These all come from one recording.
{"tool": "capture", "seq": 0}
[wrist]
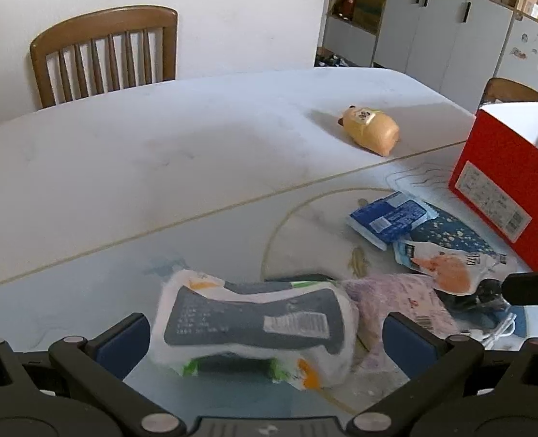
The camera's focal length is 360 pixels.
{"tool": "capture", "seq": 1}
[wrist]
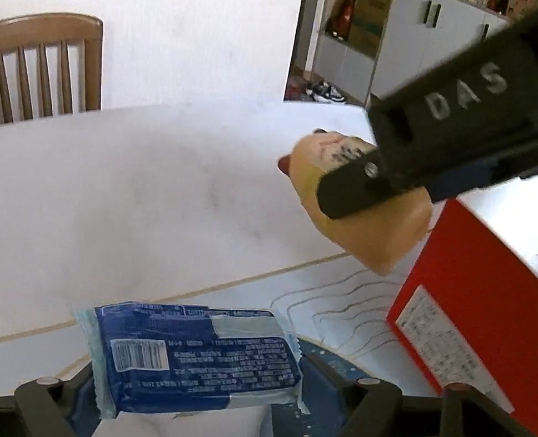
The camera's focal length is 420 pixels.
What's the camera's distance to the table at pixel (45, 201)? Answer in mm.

About 314 mm

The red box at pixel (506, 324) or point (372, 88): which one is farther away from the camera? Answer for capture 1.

Point (372, 88)

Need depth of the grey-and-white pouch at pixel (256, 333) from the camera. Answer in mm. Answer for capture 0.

About 169 mm

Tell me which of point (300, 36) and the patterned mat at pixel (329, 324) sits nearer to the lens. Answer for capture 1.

The patterned mat at pixel (329, 324)

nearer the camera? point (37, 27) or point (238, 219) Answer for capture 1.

Point (238, 219)

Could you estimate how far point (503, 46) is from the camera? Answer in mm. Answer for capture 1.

About 72 mm

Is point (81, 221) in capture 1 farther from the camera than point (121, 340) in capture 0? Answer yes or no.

Yes

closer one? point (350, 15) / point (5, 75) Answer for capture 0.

Point (5, 75)

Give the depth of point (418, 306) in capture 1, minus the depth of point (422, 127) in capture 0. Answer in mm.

-256 mm

